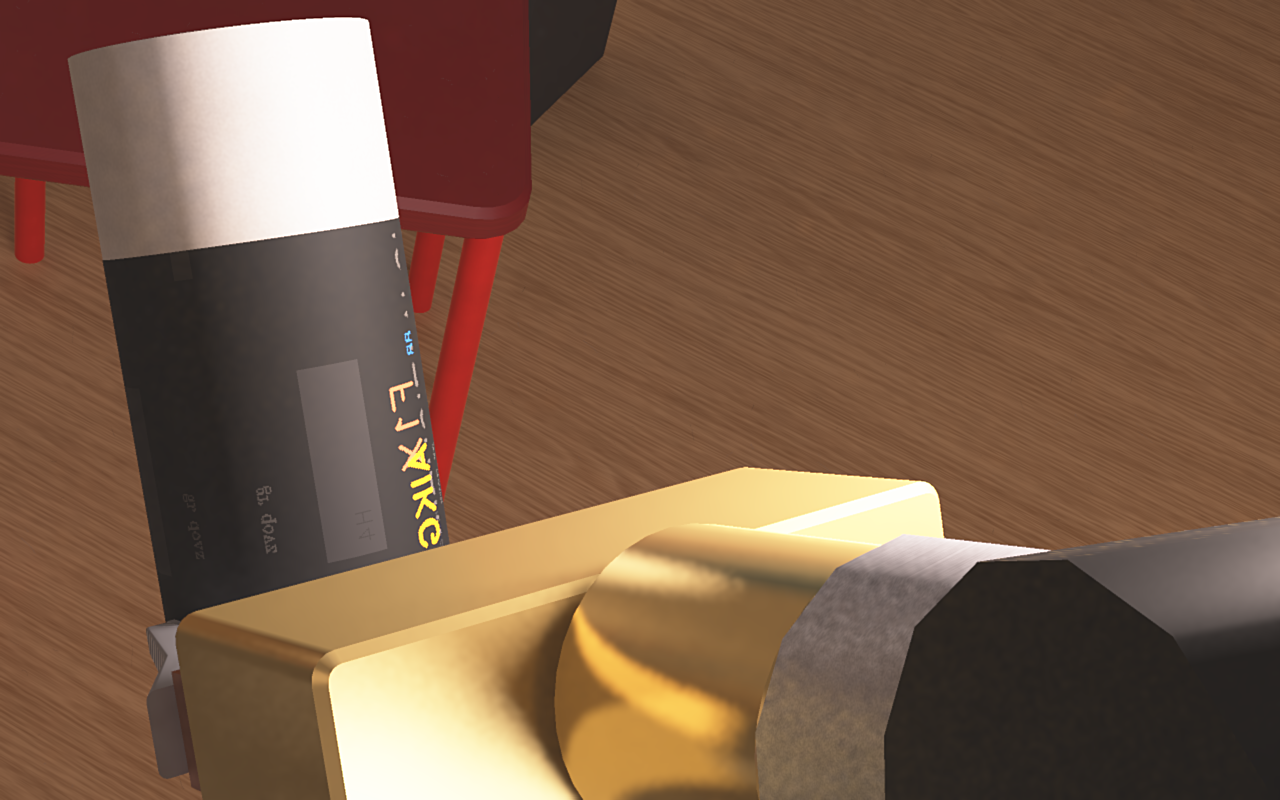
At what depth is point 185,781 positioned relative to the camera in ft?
5.164

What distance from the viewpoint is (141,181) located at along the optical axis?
0.380 m

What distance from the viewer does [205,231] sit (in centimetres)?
37.7

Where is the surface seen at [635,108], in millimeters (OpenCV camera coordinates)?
(-5, -341, 2333)

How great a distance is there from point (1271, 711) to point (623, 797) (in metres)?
0.130

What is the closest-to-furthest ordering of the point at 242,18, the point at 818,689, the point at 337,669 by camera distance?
the point at 818,689
the point at 337,669
the point at 242,18

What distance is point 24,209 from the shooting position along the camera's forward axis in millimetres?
1889

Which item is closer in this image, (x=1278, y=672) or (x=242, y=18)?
(x=1278, y=672)

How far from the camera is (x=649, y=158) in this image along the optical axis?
227.2 cm

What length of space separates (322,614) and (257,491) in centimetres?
8.7

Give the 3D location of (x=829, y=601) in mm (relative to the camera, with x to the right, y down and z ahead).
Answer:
(24, 26, 253)

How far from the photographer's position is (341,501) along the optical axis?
38.7 centimetres

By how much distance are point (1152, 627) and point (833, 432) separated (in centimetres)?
184.8

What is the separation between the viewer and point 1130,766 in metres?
0.183

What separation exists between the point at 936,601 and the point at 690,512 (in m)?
0.106

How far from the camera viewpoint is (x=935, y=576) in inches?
9.63

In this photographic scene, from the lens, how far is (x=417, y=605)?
29.9 cm

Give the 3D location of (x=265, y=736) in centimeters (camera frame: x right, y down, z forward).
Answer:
(-5.5, 4.9, 29.3)

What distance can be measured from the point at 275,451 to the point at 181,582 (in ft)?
0.116

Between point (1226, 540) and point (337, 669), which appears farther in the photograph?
point (337, 669)

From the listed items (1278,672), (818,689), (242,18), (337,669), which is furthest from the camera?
(242,18)

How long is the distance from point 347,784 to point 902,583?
0.280 feet
